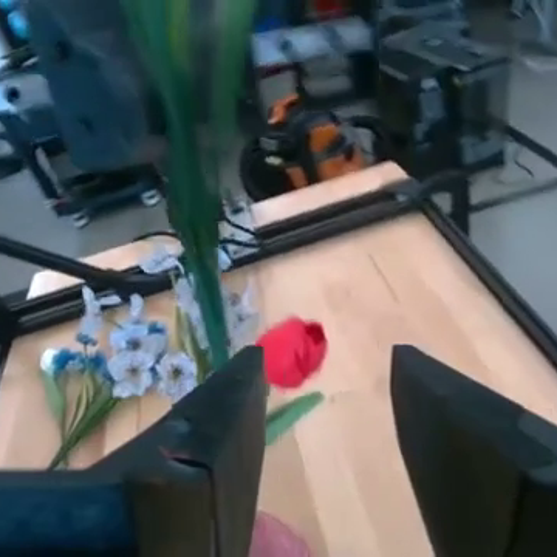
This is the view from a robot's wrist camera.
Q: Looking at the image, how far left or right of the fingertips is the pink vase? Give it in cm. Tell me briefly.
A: Just about 2.2 centimeters to the left.
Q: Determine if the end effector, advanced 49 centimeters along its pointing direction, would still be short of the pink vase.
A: no
